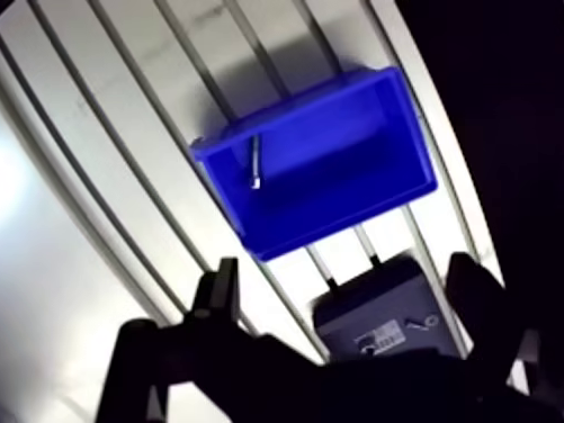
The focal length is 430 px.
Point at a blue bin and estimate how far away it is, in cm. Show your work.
Pixel: (346, 168)
Edge pixels: (224, 202), (417, 121)
Size in pixels = sqrt((417 - 224)**2 + (202 - 121)**2) = 209 px
Real size ~ 16.7 cm
Depth = focal length * real size / size in pixels = 430 * 16.7 / 209 = 34.4 cm
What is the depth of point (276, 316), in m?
0.448
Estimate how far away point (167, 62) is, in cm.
34.5
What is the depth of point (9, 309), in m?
0.430
